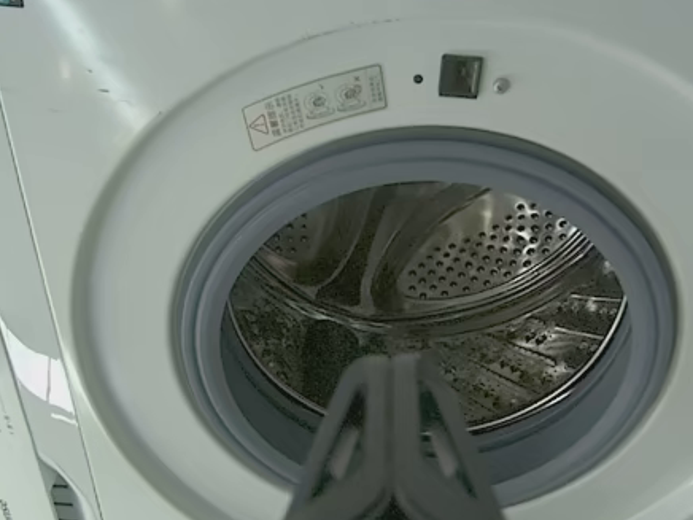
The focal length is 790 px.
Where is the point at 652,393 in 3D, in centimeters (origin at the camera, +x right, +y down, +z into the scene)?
(21.7, 9.3, 53.7)

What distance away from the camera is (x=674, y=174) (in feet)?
1.467

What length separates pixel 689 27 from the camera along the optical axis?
386 mm

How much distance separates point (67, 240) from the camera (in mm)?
478

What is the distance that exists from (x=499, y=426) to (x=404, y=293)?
32.5 centimetres

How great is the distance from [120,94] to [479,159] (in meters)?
0.198

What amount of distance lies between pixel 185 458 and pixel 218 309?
0.157 metres

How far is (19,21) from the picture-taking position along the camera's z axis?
40.8 centimetres

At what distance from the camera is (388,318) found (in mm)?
986

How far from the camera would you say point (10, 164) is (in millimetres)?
455

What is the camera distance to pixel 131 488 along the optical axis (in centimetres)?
60.2

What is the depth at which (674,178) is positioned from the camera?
450 mm

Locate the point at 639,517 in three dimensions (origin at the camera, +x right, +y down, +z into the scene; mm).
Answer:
(239, 208, 608)

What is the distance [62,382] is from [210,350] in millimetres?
107

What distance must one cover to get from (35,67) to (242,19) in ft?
0.372

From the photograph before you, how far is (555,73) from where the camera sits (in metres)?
0.421

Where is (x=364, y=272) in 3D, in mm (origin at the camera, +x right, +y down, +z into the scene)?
(23, 14, 951)
